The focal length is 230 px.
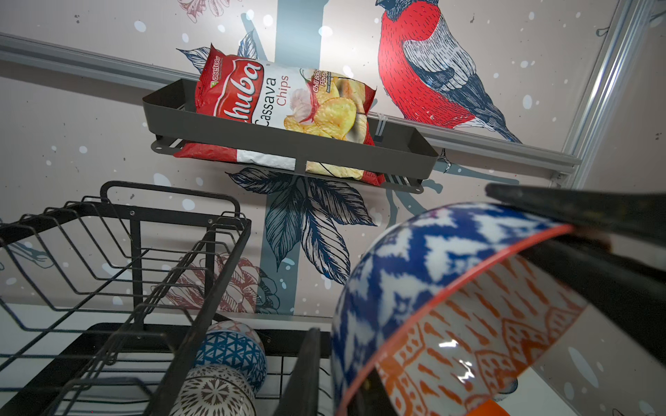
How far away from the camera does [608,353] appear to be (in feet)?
1.444

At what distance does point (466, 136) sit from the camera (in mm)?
448

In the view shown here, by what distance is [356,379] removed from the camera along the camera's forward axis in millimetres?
61

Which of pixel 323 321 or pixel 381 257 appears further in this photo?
pixel 323 321

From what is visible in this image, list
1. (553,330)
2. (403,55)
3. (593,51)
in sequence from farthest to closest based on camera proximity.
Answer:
1. (593,51)
2. (403,55)
3. (553,330)

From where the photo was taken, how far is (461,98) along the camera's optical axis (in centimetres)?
48.8

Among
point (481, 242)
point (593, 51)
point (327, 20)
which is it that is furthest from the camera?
point (593, 51)

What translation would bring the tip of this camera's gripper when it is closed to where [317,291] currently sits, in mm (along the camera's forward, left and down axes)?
(461, 32, 147)

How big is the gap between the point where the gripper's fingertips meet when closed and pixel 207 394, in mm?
245

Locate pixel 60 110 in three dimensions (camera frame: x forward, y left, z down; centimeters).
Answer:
(40.6, 47.1, -15.1)

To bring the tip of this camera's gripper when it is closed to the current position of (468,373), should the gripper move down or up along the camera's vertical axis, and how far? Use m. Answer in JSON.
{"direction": "down", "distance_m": 0.036}

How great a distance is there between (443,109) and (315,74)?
29.5cm

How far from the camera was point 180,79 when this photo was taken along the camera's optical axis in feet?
1.183

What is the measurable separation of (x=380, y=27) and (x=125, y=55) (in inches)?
17.74

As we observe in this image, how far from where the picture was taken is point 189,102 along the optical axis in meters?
0.383

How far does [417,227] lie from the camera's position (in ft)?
0.251

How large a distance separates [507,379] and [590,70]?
2.258ft

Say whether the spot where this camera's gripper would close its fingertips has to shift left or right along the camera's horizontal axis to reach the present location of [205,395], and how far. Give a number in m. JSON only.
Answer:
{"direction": "left", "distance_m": 0.133}

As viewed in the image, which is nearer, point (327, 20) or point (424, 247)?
point (424, 247)

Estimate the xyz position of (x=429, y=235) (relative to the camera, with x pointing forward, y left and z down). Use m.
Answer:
(0.070, -0.029, 0.009)

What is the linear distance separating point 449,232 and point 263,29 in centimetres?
48.8

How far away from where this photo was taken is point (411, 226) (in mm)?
79

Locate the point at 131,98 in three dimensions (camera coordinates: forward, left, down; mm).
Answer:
(418, 358, -175)

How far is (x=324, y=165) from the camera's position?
0.329m

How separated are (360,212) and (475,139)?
0.261m

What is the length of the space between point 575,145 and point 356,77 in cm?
50.3

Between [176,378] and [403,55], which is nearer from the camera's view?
[176,378]
